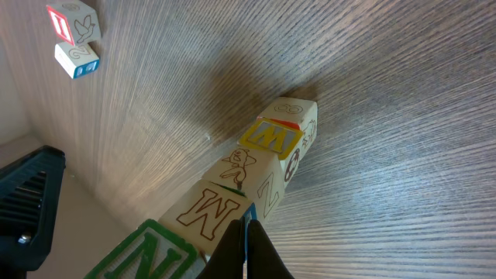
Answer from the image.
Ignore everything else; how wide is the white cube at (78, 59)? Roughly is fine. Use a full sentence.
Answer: To grasp the white cube at (78, 59), the gripper must open about 4 cm.
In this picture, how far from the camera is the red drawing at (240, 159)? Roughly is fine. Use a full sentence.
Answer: The red drawing at (240, 159) has a depth from the camera of 13 cm.
